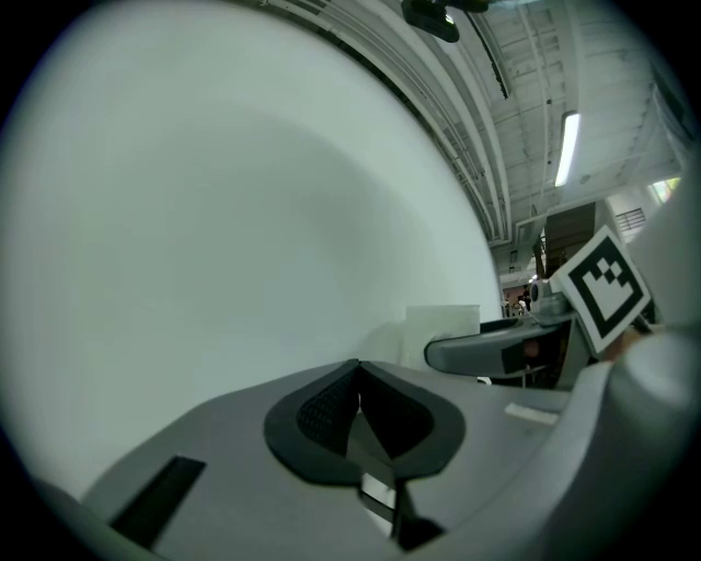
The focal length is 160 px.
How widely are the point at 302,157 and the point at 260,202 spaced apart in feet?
0.352

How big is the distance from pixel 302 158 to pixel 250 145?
7.5 cm

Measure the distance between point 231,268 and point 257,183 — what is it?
100mm

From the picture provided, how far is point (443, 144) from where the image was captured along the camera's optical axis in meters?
1.174

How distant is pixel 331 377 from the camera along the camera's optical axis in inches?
4.31

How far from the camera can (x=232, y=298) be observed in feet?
0.418

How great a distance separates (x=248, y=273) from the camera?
0.456 feet

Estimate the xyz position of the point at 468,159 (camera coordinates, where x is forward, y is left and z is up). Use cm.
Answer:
(122.3, -115.2, 117.1)

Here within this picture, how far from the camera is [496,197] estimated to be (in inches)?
61.87

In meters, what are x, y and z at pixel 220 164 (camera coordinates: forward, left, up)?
(0.125, 0.137, 0.118)

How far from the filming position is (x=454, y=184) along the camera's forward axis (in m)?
1.114

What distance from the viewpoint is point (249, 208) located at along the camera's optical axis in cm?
14.6

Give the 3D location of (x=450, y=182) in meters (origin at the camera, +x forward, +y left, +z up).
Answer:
(1.030, -0.742, 0.715)

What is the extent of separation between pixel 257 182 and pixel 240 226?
0.059 metres

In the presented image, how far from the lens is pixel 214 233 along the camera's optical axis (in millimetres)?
121

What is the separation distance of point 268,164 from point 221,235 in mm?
107

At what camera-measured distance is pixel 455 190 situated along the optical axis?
107.1 cm
